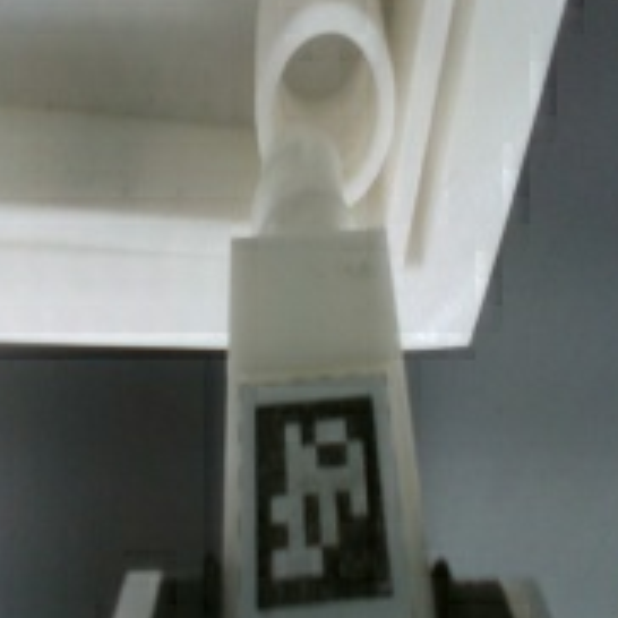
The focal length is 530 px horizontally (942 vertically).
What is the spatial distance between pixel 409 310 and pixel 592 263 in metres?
0.083

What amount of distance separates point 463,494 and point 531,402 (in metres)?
0.040

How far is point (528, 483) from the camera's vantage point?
9.73 inches

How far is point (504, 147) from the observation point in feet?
0.443

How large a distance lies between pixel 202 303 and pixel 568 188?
0.121 m

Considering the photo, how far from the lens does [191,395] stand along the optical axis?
20.6cm

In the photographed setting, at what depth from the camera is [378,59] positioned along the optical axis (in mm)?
124

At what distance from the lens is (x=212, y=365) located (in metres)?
0.200

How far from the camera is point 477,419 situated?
22.5 cm

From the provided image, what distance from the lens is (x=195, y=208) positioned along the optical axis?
141mm

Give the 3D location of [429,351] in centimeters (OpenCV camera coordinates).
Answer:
(4.6, 0.9, 20.7)

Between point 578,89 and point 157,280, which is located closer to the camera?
point 157,280

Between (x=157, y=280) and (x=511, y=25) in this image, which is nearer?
(x=511, y=25)

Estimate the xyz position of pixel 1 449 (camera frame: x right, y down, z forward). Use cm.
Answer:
(-12.2, 3.2, 20.9)

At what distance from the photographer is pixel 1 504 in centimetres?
22.3

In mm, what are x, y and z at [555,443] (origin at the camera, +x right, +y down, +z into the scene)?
(106, 33, 236)

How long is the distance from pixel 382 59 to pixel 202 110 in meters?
0.057

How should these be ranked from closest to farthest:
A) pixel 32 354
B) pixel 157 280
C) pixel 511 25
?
pixel 511 25 → pixel 157 280 → pixel 32 354

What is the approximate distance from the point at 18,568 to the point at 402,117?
0.212 m

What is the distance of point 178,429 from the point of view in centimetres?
21.3

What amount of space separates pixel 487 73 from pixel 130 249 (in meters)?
0.092

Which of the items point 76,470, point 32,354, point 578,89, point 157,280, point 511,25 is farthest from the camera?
point 76,470

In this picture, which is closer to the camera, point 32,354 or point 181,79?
point 181,79
